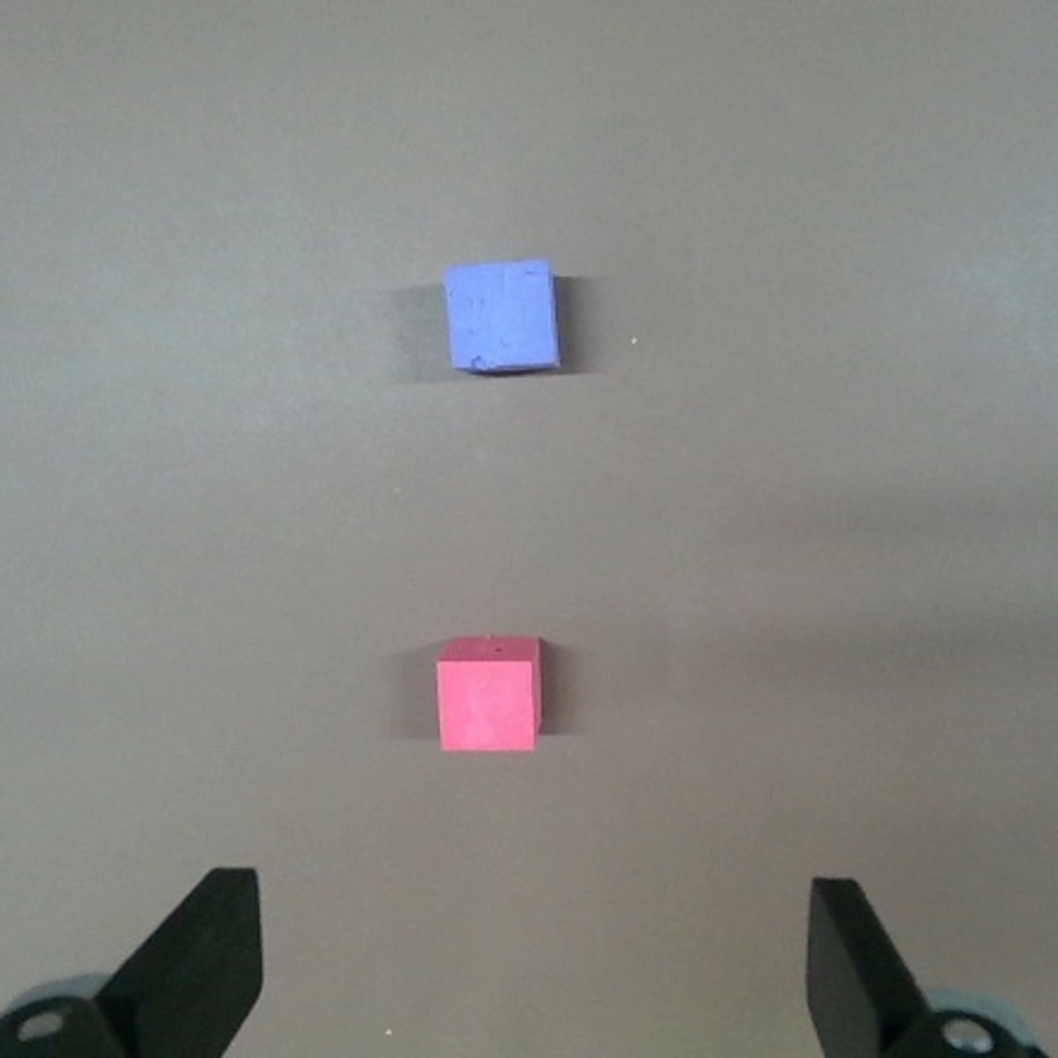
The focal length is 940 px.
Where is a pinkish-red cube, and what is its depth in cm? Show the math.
Location: (489, 696)
Edge pixels: (489, 638), (489, 751)
Size in the image = 751 − 638 = 113 px
Real size ≈ 7.3 cm
Depth = focal length × real size / size in the image = 940 × 7.3 / 113 = 60.7 cm
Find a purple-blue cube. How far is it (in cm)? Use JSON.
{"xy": [498, 316], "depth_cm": 54.4}
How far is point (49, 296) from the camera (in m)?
0.601
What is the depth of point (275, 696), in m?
0.649
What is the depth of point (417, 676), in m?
0.645
